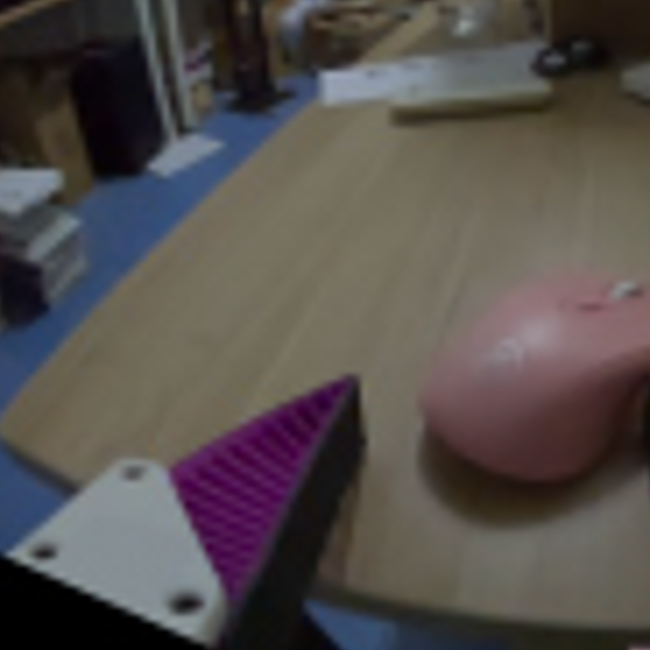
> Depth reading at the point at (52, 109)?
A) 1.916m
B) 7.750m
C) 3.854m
A) 1.916m
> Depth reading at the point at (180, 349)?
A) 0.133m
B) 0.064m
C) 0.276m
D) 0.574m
C) 0.276m
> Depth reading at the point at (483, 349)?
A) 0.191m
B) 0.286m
A) 0.191m
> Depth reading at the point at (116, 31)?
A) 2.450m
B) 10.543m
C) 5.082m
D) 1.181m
A) 2.450m
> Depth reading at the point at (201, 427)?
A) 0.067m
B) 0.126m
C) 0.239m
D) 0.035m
C) 0.239m
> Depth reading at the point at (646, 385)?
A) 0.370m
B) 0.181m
B) 0.181m
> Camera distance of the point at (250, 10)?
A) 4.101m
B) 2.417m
B) 2.417m
